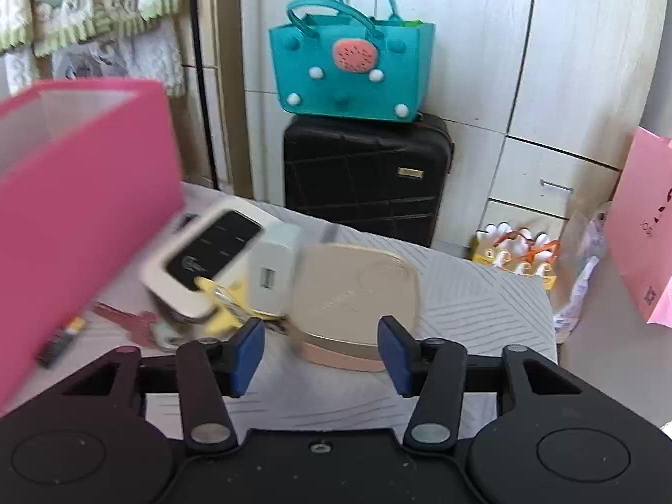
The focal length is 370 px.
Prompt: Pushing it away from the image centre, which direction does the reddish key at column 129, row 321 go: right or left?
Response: left

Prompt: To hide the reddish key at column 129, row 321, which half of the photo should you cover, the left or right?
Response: left

